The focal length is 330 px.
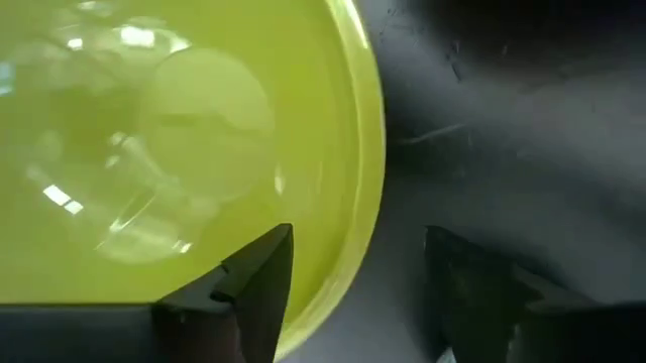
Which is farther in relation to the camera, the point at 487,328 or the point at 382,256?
the point at 382,256

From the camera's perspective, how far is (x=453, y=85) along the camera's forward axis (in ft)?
0.46

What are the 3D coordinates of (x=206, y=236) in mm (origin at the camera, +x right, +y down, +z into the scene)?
(-58, 26, 161)

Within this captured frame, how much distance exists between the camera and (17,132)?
149mm

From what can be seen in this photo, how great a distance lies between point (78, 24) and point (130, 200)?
8.2cm

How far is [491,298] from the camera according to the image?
7.0 cm

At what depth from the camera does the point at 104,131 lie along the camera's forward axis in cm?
15.9

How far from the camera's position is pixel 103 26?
145 millimetres

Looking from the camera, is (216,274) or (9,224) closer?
(216,274)

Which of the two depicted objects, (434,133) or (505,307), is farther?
(434,133)

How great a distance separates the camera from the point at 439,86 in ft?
0.47

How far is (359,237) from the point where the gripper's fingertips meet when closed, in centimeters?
0.3

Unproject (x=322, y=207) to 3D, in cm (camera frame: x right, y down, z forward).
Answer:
(-0.1, 1.0, 13.3)

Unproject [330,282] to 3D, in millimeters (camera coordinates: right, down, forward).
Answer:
(2, 36, 116)

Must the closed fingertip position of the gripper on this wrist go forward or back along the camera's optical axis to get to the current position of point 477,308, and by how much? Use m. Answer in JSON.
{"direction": "back", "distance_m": 0.034}

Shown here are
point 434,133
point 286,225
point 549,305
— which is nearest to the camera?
point 549,305

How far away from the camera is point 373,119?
0.10 m

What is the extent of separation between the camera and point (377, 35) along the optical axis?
143 mm

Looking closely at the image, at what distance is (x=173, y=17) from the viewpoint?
0.467 ft

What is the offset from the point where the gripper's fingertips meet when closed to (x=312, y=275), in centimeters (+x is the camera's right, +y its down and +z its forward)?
(-1.5, 1.7, 1.6)

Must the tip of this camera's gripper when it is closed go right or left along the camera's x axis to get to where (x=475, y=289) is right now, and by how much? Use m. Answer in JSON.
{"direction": "right", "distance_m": 0.025}

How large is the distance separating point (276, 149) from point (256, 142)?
10mm

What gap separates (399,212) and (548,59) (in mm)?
86

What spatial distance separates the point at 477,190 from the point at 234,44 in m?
0.12

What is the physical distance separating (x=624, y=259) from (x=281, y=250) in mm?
143

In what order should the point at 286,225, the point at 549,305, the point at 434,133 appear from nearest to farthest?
1. the point at 549,305
2. the point at 286,225
3. the point at 434,133

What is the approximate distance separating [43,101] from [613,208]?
0.25m
